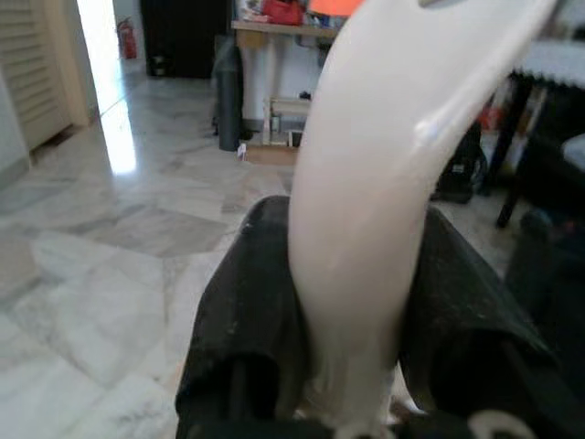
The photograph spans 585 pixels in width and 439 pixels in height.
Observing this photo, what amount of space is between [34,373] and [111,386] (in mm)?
192

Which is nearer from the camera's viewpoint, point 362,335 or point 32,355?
point 362,335

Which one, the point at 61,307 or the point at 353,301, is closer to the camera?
the point at 353,301

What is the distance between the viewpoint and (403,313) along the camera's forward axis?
0.202 feet

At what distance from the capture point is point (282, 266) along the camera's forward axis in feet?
0.197

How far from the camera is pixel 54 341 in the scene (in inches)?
38.13

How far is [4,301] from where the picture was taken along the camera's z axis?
3.517ft

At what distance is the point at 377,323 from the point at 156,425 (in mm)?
940

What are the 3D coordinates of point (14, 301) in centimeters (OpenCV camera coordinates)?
(-81.2, 24.9, 107.2)

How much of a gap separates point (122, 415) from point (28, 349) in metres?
0.330

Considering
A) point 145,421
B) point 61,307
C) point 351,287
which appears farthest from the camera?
point 61,307

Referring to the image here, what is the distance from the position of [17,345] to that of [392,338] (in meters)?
1.187

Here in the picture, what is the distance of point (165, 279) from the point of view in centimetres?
121.2

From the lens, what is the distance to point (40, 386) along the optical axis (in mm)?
870

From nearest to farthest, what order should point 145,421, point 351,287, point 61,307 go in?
1. point 351,287
2. point 145,421
3. point 61,307

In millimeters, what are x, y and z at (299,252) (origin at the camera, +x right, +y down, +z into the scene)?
(1, 6, 60)

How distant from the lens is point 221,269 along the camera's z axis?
0.211ft

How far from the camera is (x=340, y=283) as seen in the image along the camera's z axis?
0.058 metres

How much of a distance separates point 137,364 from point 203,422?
39.63 inches

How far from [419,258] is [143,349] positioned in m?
1.058

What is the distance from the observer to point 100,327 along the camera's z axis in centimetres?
101.7

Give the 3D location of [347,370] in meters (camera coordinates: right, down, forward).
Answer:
(0.010, 0.028, 0.066)
